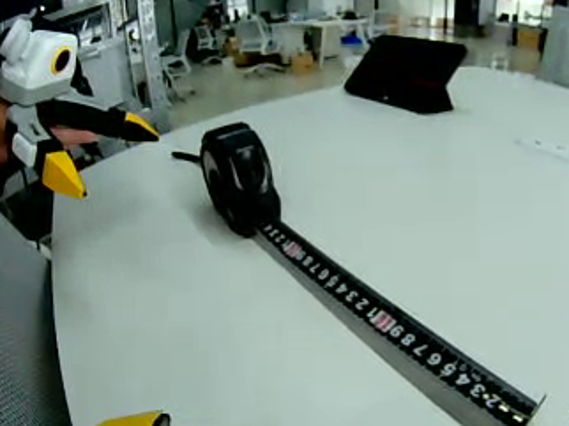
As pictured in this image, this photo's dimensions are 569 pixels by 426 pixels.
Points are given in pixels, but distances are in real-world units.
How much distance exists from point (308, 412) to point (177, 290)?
0.141m

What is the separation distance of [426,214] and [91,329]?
0.955 ft

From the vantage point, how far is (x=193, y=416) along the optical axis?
18.0cm

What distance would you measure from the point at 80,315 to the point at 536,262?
361mm

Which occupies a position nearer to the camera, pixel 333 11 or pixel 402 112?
pixel 402 112

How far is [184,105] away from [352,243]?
377.8 cm

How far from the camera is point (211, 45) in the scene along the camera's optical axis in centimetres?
513.5

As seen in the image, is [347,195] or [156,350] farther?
[347,195]

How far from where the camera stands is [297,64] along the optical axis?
4380 millimetres

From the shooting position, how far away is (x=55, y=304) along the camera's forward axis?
28.0 cm

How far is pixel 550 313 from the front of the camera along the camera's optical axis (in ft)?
0.627

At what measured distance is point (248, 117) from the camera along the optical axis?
0.618 m

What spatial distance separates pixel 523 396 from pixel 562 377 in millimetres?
42

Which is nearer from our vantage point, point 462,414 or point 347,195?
point 462,414

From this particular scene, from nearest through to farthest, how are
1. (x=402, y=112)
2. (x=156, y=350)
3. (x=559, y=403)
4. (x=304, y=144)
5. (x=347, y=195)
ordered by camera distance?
(x=559, y=403) < (x=156, y=350) < (x=347, y=195) < (x=304, y=144) < (x=402, y=112)

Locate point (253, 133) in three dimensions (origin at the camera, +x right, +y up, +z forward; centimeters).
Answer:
(-2.7, 6.6, 30.8)

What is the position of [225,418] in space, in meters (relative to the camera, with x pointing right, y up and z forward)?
(-0.037, -0.107, 0.177)

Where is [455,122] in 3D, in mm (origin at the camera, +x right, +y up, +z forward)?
(241, 135, 492)

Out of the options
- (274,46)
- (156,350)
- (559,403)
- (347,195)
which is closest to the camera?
(559,403)

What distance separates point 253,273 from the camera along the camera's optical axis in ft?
0.908

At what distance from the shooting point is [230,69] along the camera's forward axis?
4823 mm

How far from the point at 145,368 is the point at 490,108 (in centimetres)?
61.2

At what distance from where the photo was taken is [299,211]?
1.118 ft
